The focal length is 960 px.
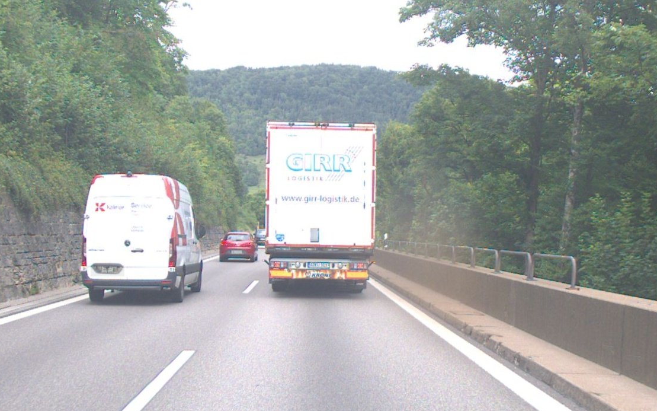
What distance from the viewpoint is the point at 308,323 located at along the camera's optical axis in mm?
15994

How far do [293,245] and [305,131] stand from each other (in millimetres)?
2441

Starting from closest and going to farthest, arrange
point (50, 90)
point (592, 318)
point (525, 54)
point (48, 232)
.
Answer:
point (592, 318) < point (48, 232) < point (50, 90) < point (525, 54)

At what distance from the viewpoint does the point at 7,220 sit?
20.3m

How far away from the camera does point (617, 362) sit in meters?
10.1

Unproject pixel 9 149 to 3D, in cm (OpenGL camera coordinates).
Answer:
(-738, 122, -2211)

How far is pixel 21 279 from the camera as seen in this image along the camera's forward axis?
2025cm

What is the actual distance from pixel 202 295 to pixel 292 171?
142 inches

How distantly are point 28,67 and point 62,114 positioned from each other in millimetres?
1839

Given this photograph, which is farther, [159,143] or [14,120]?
[159,143]

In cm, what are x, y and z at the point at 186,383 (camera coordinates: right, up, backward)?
(-142, -169, -948)

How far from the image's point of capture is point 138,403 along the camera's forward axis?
8.37 meters

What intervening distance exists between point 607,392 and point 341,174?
13507 millimetres

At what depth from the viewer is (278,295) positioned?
23128 mm

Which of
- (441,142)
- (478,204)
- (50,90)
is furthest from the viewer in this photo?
(441,142)

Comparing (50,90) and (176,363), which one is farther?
(50,90)

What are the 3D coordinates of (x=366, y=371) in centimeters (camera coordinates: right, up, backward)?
(41, -174, -1048)

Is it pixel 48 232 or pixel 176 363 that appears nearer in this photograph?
pixel 176 363

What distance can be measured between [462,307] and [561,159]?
2391cm

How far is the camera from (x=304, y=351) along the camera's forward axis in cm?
1229

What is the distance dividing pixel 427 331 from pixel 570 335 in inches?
141

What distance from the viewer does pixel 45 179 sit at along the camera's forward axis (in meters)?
24.3

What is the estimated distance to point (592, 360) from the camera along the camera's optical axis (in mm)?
10744
